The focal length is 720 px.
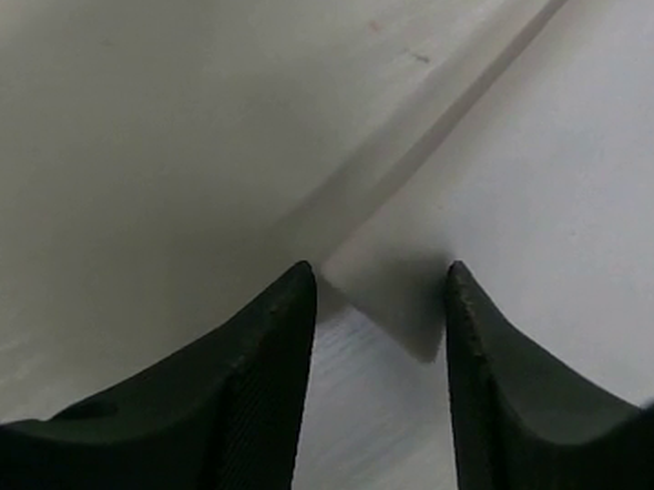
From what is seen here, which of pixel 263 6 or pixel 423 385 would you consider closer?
pixel 263 6

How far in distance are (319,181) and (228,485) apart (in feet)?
0.271

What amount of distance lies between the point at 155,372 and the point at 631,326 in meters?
0.140

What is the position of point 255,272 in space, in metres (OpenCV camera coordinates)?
(-0.014, 0.005, 0.151)

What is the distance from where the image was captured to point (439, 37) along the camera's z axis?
0.148m

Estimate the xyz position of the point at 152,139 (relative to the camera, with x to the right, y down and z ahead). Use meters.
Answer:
(-0.032, -0.020, 0.137)

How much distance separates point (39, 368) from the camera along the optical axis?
143mm

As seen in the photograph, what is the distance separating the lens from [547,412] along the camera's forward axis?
2.90 inches

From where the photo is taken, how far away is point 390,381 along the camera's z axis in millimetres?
169

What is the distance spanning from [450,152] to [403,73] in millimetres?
21

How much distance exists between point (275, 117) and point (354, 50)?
0.069 feet

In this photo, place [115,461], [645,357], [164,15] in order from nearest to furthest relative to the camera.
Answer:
[115,461]
[164,15]
[645,357]

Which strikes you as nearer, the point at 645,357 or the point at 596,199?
the point at 596,199

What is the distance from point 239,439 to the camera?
8.3 centimetres

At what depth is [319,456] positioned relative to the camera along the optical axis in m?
0.169

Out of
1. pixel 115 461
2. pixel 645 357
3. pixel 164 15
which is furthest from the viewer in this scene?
pixel 645 357

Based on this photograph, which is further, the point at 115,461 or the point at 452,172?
the point at 452,172

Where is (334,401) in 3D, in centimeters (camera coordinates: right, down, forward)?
(0.2, 3.5, 16.6)

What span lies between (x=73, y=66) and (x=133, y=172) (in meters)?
0.021

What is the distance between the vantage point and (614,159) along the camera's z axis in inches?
6.71

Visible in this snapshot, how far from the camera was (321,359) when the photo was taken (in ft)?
0.530

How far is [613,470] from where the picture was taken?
36 mm
